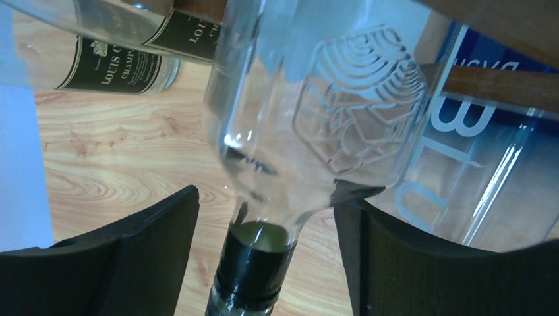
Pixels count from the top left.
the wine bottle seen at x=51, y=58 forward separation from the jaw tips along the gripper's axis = 10.2 centimetres.
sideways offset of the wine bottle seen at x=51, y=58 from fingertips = Left by 15.6 centimetres.
